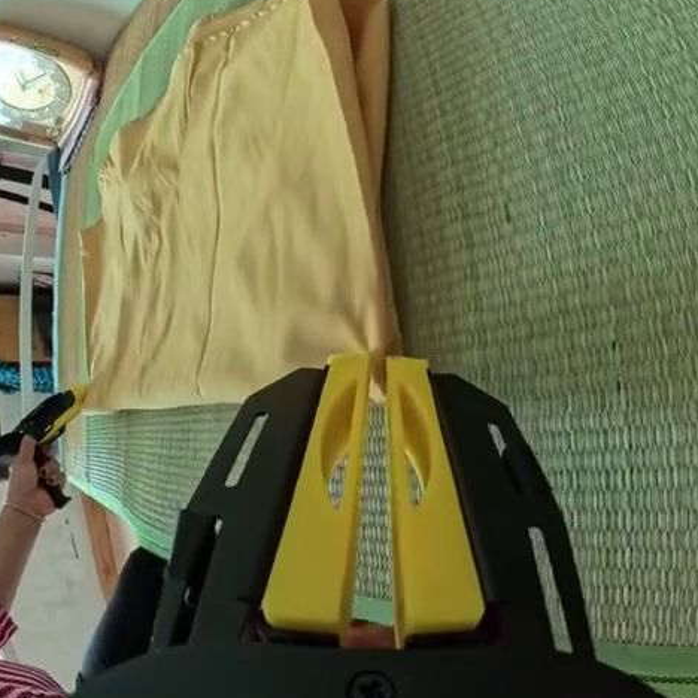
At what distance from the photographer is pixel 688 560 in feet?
0.40

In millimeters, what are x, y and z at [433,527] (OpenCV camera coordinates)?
(15, 33, 71)

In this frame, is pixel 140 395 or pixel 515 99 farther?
pixel 140 395

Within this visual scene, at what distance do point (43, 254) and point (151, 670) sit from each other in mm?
2707

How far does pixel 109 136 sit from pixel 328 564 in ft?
3.27

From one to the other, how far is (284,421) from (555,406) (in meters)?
0.13

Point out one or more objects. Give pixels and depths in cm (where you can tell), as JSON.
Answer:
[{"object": "clock", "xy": [24, 85]}, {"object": "mat", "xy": [697, 211], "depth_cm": 13.2}]

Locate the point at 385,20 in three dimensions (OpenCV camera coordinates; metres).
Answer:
(0.021, -0.223, 0.235)

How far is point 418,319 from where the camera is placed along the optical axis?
228 millimetres

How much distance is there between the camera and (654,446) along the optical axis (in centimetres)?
14.1

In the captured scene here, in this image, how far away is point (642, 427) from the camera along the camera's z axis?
0.476 ft

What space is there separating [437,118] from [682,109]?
0.13 meters

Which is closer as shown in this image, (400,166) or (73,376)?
(400,166)

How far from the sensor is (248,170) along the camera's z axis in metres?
0.31

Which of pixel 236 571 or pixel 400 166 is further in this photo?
pixel 400 166

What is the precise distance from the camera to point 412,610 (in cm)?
5.8

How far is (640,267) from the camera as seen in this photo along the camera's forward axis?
150 millimetres

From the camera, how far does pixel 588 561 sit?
0.499ft
